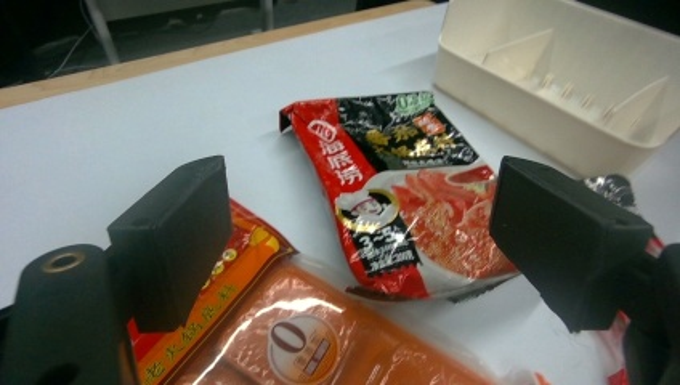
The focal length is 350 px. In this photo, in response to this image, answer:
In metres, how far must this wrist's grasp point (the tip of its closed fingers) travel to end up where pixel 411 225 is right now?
0.105

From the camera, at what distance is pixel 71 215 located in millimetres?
236

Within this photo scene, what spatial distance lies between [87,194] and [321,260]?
0.579ft

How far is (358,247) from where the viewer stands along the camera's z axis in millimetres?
196

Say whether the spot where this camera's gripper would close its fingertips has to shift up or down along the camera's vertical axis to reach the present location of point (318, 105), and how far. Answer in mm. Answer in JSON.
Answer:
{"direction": "up", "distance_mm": 71}

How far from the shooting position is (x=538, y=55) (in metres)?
0.409

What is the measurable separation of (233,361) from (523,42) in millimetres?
395

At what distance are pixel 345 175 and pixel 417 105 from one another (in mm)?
127

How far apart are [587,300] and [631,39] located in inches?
15.70

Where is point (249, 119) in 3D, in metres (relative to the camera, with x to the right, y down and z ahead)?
(-0.086, -0.070, 0.331)

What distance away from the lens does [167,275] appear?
0.065 m

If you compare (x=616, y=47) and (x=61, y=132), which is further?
(x=616, y=47)

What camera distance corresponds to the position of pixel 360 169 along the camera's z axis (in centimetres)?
25.1

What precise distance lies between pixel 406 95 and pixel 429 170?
9.9cm

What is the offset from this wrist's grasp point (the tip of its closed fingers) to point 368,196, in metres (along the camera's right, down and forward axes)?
(0.013, 0.007, 0.115)

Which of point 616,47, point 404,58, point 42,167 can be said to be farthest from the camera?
point 404,58

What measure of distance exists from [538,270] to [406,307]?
136mm

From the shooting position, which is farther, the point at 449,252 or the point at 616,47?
the point at 616,47

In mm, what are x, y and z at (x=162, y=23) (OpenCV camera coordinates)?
(-958, -920, 1871)

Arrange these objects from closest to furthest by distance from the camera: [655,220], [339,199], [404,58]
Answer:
1. [339,199]
2. [655,220]
3. [404,58]

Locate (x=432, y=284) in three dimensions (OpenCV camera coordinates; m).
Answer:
(0.049, 0.049, 0.186)

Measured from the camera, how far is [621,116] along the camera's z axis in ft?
1.080

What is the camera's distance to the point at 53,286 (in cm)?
5.5

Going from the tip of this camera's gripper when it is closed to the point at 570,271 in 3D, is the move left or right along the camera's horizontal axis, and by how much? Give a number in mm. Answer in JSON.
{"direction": "right", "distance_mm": 46}

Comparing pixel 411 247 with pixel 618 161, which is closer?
pixel 411 247

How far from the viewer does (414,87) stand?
40.0 cm

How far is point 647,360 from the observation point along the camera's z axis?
6.0 centimetres
